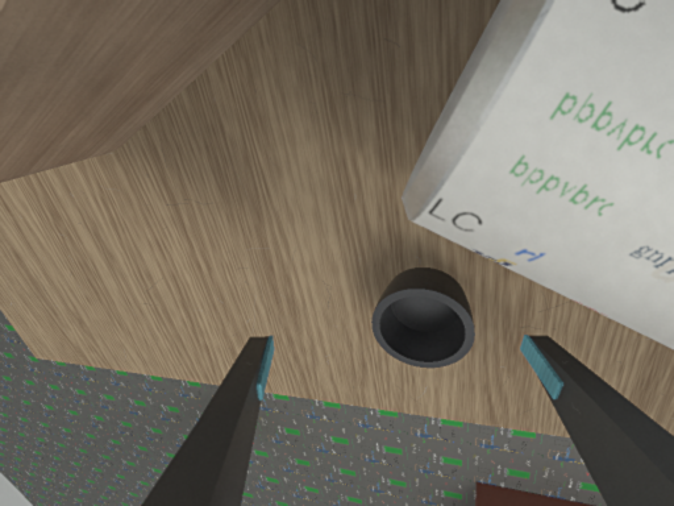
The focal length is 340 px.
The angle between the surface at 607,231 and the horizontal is 15 deg.
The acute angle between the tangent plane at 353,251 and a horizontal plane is 0 deg.
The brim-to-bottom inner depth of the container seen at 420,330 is 18 mm.
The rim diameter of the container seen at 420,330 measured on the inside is 36 mm.
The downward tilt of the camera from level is 56 deg.
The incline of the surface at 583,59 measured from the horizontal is 17 deg.
